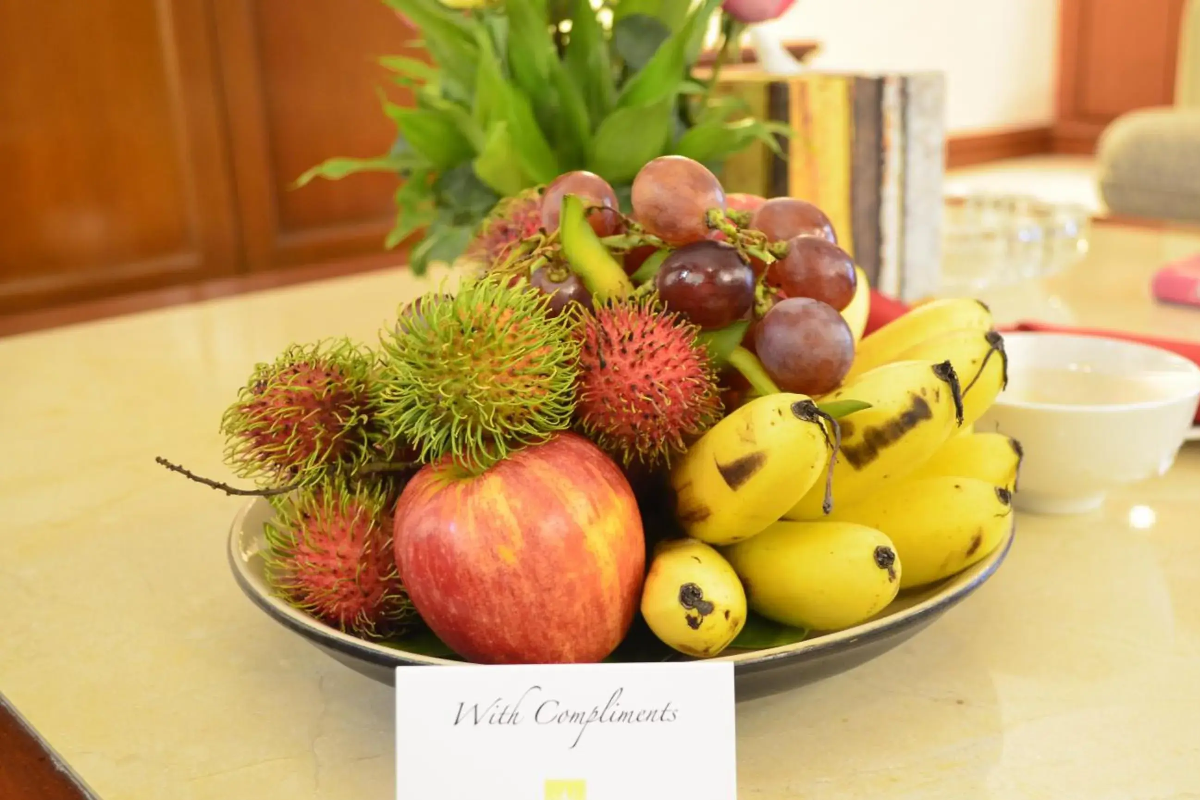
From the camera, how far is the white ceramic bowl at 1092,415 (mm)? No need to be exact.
733 mm
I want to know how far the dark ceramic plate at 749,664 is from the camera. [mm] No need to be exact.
557 mm
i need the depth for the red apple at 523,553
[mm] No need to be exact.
554 mm
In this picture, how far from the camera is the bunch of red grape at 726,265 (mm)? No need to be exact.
600 mm
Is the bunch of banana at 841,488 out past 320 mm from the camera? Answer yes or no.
Yes
